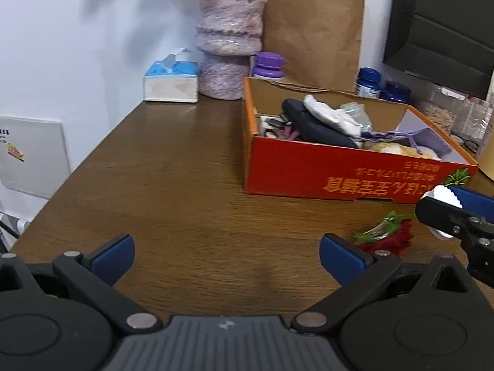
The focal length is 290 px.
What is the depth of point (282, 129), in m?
0.37
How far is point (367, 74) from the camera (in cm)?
55.7
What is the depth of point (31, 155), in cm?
84.7
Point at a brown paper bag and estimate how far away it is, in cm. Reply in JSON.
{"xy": [312, 21], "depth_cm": 50.5}
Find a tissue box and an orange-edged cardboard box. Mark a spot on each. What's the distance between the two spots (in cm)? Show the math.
Tissue box: pixel (170, 79), depth ≈ 51.1 cm
Orange-edged cardboard box: pixel (278, 167), depth ≈ 29.4 cm
Offset in the image plane ≈ 22.3 cm
Depth offset = 51.1 - 29.4 = 21.7 cm
Straight-line distance = √(offset in the image plane² + depth offset²) = √(22.3² + 21.7²) = 31.1 cm
